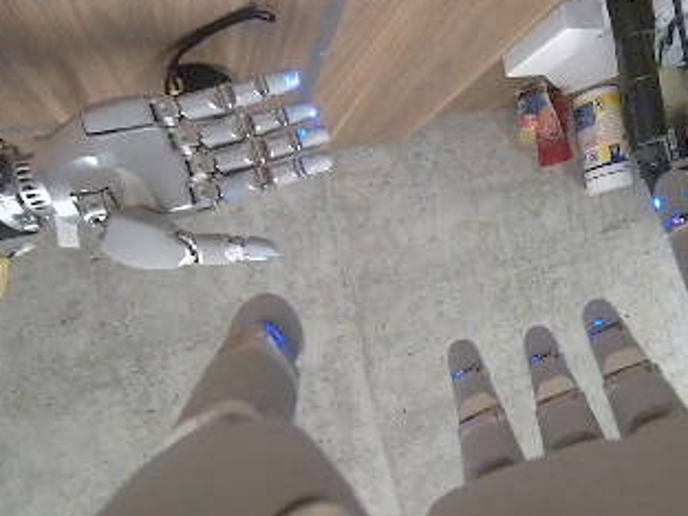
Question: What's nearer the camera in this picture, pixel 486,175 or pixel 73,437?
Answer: Pixel 73,437

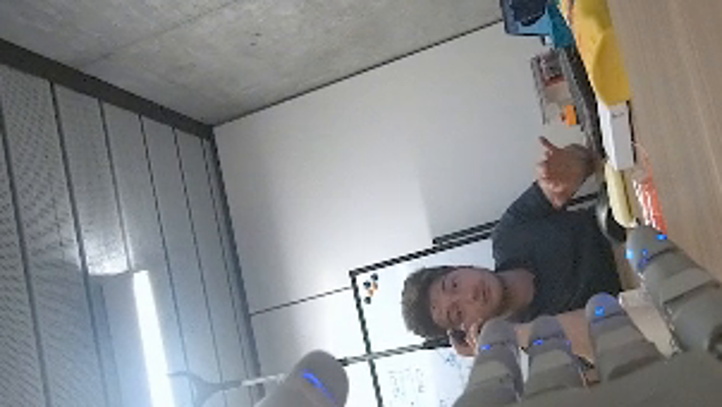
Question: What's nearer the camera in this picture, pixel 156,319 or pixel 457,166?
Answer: Pixel 156,319

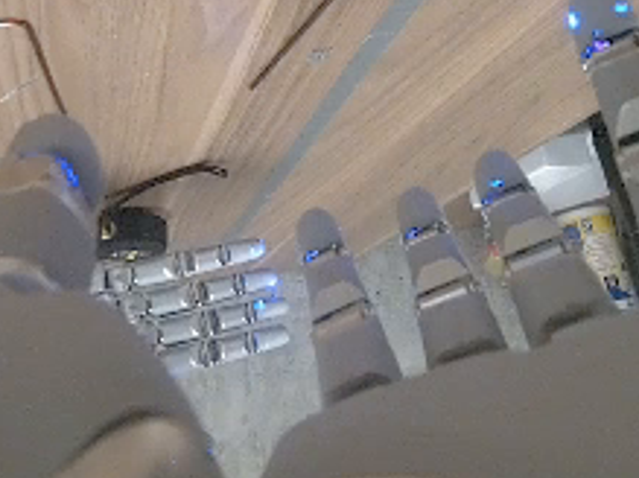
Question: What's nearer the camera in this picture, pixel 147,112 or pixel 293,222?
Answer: Pixel 147,112

